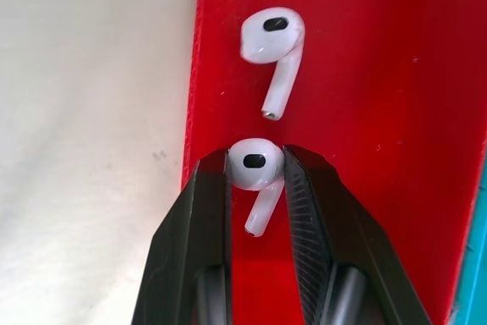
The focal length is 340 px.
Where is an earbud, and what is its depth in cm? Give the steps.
Location: (273, 32)
Edges: (269, 117), (274, 8)
Apparent size = √((274 - 269)² + (117 - 8)²) = 109 px
Actual size ≈ 3.4 cm
Depth = focal length · actual size / apparent size = 340 · 3.4 / 109 = 10.6 cm
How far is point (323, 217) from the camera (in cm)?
6.5
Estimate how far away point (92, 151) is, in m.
0.114
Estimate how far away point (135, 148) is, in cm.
11.4
